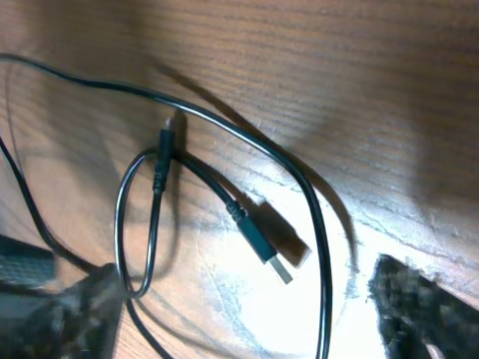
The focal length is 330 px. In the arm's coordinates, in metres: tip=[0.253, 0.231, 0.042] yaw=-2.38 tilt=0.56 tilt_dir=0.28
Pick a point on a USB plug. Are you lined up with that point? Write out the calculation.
USB plug: at (258, 239)
Where the gripper would land: (298, 239)
Offset right in the image ≈ -0.015 m
Offset up in the image ≈ 0.000 m
Image right, in the arm's axes = (cos(yaw), sin(yaw)) = (cos(-2.38), sin(-2.38)) = (-0.724, -0.690)
Image up, in the arm's axes = (-sin(yaw), cos(yaw)) = (0.690, -0.724)
Move = offset right * image right + offset up * image up = -0.015 * (-0.724, -0.690) + 0.000 * (0.690, -0.724) = (0.011, 0.010) m
New position = tip + move = (0.253, 0.231) + (0.011, 0.010) = (0.264, 0.241) m
Distance to move = sqrt(0.011^2 + 0.010^2) = 0.015 m
Lined up (within 0.02 m)? 0.015 < 0.02, so yes
